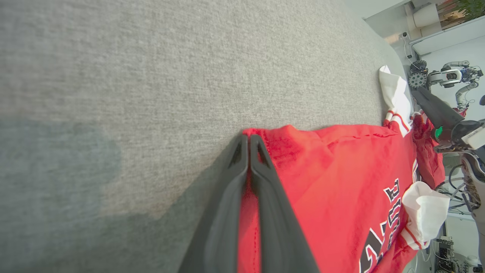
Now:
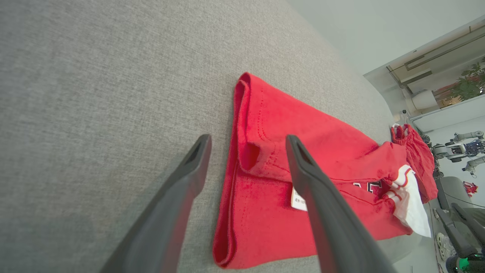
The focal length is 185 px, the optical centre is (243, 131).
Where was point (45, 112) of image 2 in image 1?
out of view
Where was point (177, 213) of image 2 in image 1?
on the gripper
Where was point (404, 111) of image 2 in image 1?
[404, 34]
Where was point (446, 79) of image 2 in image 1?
out of view
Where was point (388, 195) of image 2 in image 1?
[407, 240]
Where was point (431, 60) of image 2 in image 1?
out of view
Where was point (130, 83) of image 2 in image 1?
out of view
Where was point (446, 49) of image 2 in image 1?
out of view
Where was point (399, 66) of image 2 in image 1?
out of view
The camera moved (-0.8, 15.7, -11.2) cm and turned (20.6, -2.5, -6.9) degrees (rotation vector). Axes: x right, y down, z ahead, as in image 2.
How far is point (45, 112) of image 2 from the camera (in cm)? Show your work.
In image 1: out of view, so can't triangulate
Depth by eye ≈ 8.6 cm
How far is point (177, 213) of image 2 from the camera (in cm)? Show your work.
In image 1: it moves with the camera, so can't triangulate
Depth by eye ≈ 6.4 cm
